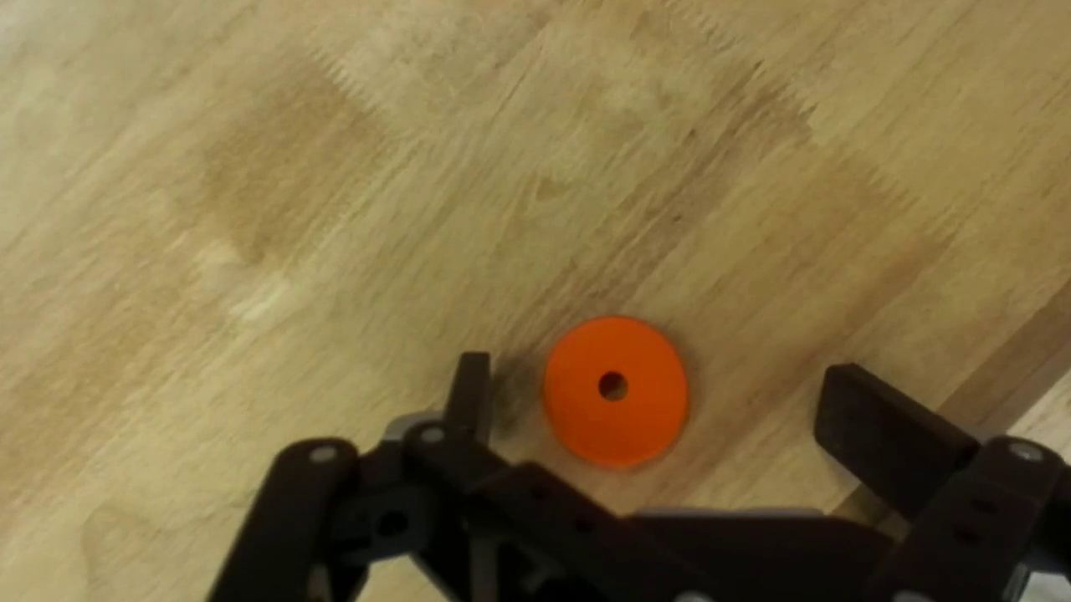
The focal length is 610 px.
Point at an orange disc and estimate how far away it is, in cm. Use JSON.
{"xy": [615, 426], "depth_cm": 15.3}
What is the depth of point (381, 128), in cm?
17.8
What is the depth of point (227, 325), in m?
0.175
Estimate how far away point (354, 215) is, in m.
0.175
